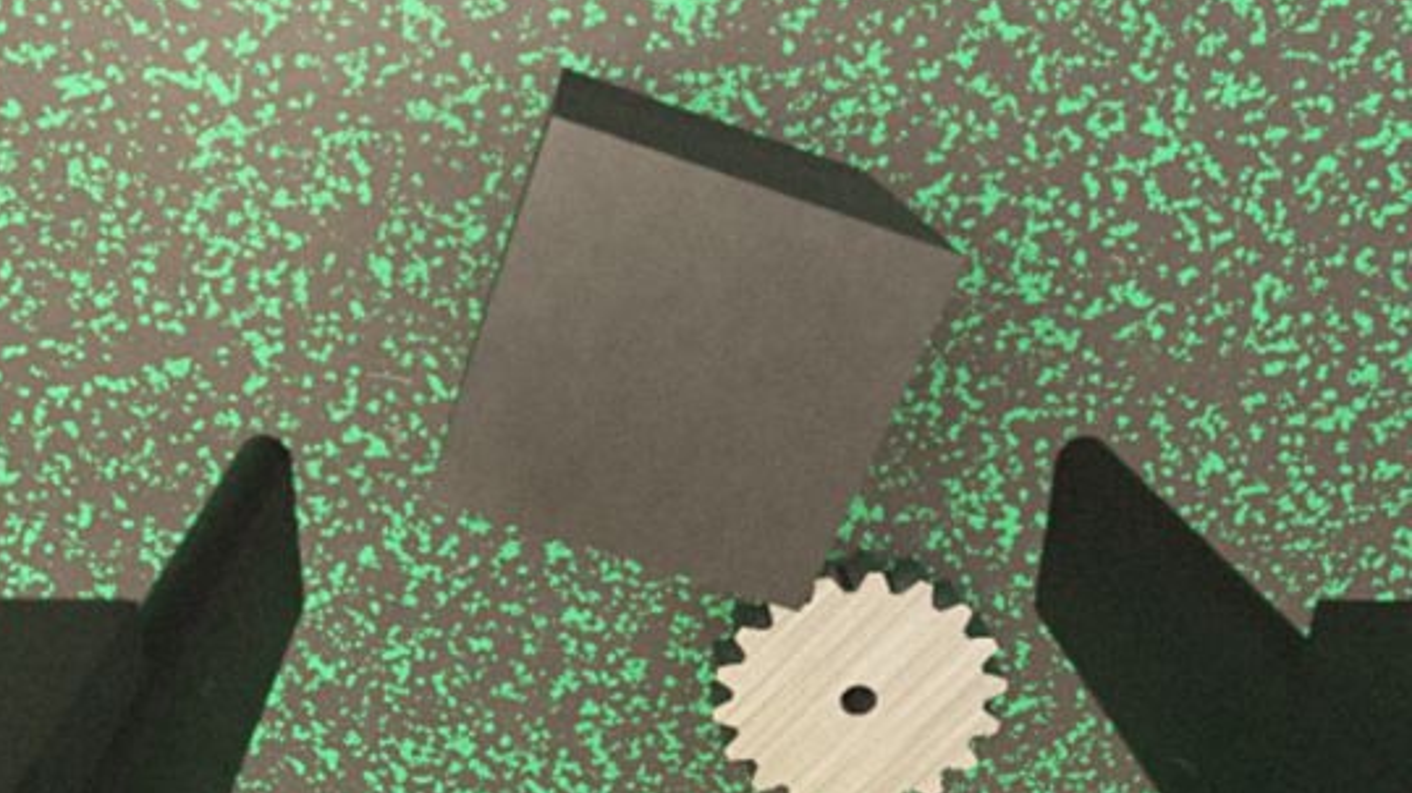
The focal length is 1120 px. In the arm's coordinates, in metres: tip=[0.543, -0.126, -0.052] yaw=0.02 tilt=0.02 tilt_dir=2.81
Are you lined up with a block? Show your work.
Block: at (690, 344)
Spot straight below the gripper: (653, 397)
Offset right in the image ~ 0.004 m
Offset up in the image ~ 0.007 m
Image right, in the arm's axes = (cos(yaw), sin(yaw)) = (cos(0.02), sin(0.02)) = (1.000, 0.020)
Image up, in the arm's axes = (-sin(yaw), cos(yaw)) = (-0.020, 1.000)
Move = offset right * image right + offset up * image up = 0.004 * (1.000, 0.020) + 0.007 * (-0.020, 1.000) = (0.004, 0.007) m
Goal = tip + move = (0.543, -0.126) + (0.004, 0.007) = (0.547, -0.119) m
Distance to move = sqrt(0.004**2 + 0.007**2) = 0.008 m
Lined up (within 0.02 m)? 0.008 < 0.02, so yes
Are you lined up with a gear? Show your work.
Gear: at (891, 702)
Spot straight below the gripper: (653, 397)
Offset right in the image ~ 0.048 m
Offset up in the image ~ -0.078 m
Image right, in the arm's axes = (cos(yaw), sin(yaw)) = (cos(0.02), sin(0.02)) = (1.000, 0.020)
Image up, in the arm's axes = (-sin(yaw), cos(yaw)) = (-0.020, 1.000)
Move = offset right * image right + offset up * image up = 0.048 * (1.000, 0.020) + (-0.078) * (-0.020, 1.000) = (0.050, -0.077) m
Goal = tip + move = (0.543, -0.126) + (0.050, -0.077) = (0.593, -0.203) m
Distance to move = sqrt(0.050**2 + (-0.077)**2) = 0.092 m
Lined up (within 0.02 m)? 0.092 >= 0.02, so no
